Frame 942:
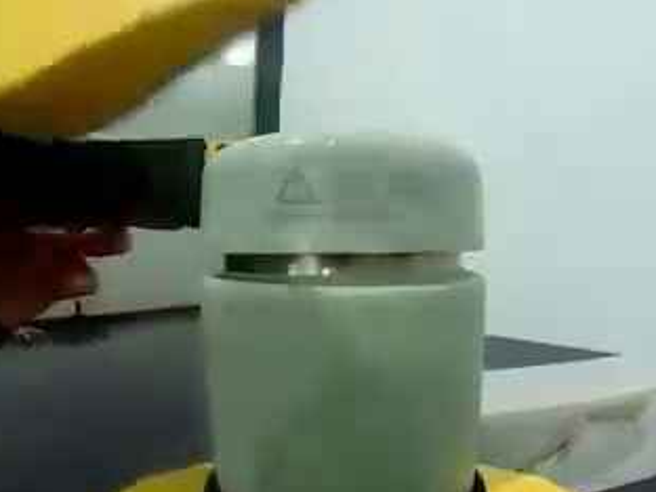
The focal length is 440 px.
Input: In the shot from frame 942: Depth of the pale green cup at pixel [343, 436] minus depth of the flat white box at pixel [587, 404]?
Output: -12.8 cm
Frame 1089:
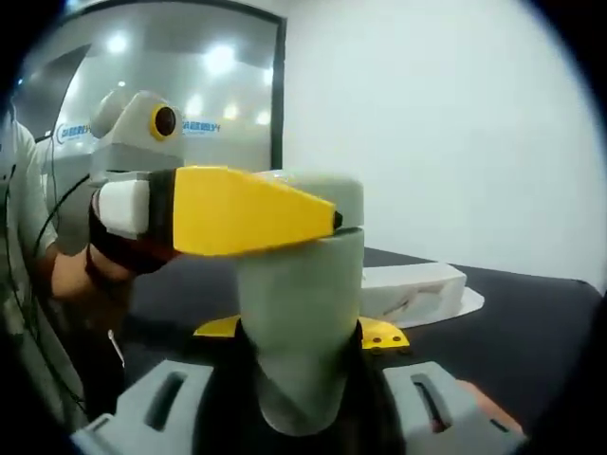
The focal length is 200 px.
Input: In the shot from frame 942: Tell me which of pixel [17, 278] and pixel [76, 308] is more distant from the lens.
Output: Pixel [76, 308]
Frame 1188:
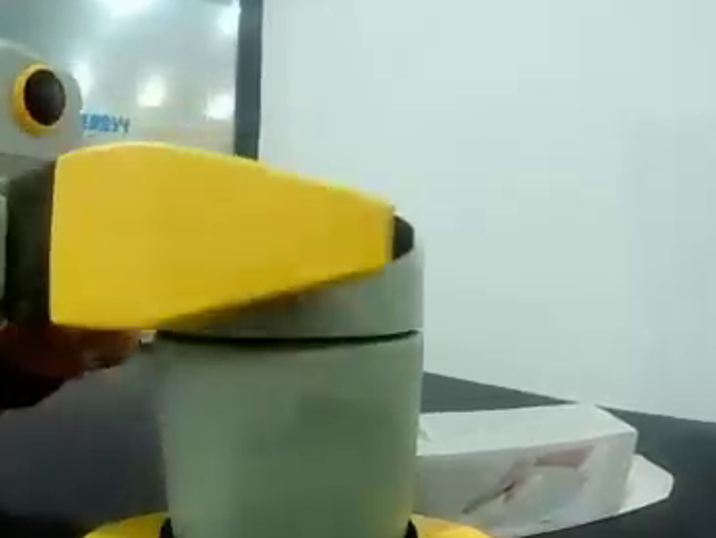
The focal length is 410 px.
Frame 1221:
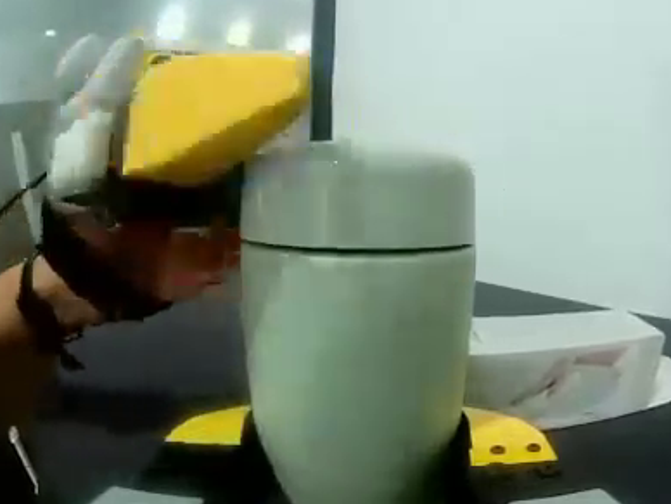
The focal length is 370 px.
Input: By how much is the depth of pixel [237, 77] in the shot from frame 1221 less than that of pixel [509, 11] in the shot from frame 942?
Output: 51.9 cm
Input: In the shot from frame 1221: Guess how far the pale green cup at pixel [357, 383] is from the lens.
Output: 7.1 cm
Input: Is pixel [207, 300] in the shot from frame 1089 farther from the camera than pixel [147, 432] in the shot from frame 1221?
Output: Yes
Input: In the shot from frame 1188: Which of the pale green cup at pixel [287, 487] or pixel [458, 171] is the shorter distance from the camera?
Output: The pale green cup at pixel [287, 487]
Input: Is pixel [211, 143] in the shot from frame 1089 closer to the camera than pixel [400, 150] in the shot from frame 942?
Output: No
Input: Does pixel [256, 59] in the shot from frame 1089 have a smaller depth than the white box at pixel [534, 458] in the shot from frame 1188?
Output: No
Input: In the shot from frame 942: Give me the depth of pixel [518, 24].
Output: 57.4 cm
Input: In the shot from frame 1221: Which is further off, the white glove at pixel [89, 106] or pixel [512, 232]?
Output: Pixel [512, 232]
